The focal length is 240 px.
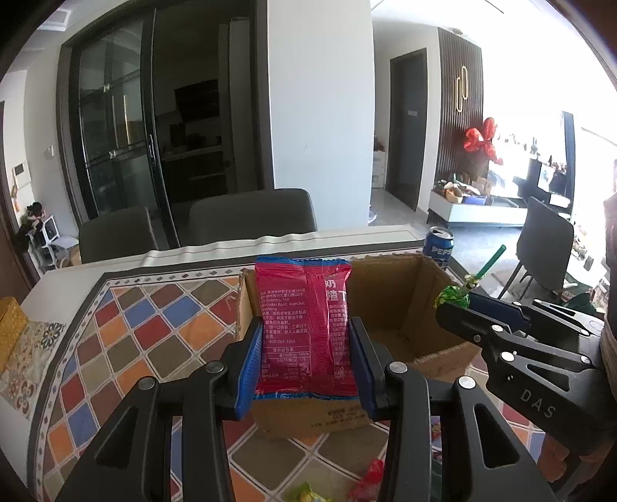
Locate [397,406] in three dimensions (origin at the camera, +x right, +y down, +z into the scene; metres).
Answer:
(0.030, 0.046, 0.062)

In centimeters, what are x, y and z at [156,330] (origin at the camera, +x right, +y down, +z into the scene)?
(-27.8, 12.6, 36.6)

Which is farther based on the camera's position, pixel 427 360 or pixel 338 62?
pixel 338 62

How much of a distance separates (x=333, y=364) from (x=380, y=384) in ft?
0.123

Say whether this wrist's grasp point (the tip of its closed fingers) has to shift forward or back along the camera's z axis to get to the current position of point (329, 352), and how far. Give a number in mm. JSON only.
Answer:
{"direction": "back", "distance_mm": 22}

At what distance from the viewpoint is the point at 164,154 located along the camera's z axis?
273.8 cm

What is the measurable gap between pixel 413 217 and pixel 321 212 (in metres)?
1.680

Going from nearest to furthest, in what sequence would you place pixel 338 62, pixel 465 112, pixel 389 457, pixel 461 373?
pixel 389 457, pixel 461 373, pixel 338 62, pixel 465 112

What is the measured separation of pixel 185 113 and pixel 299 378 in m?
3.646

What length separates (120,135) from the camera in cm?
207.7

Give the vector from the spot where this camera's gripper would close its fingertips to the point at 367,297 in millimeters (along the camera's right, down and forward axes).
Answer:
(80, 11, 169)

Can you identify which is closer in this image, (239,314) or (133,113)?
(239,314)

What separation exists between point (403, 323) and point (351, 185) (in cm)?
118.6

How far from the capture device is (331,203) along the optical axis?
142.4cm

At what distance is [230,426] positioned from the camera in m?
0.237

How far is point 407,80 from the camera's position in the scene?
2.243m

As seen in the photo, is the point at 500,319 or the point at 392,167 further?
the point at 392,167

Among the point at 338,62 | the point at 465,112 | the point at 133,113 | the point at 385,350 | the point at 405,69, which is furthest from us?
the point at 405,69

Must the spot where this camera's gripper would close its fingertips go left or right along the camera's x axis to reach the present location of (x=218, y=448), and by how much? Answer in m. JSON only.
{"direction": "left", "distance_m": 0.022}

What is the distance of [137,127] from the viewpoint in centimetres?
206.6

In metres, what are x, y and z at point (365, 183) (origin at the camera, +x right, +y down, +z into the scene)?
(0.369, -0.491, 1.383)

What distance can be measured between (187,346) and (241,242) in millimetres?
343

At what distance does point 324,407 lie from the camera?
0.164 m

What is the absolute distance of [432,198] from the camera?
2.216m

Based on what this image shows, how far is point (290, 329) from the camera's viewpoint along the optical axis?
0.112 meters

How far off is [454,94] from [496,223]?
5.055 ft

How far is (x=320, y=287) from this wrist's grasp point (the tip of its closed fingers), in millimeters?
25
